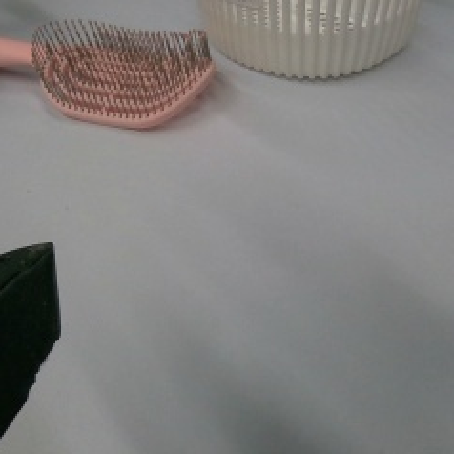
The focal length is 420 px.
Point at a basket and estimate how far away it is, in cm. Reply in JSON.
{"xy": [296, 37], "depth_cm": 23.4}
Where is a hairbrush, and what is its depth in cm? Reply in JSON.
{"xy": [123, 77], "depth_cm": 26.1}
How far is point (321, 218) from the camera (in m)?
0.191
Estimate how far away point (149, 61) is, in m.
0.269
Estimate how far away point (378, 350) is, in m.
0.151
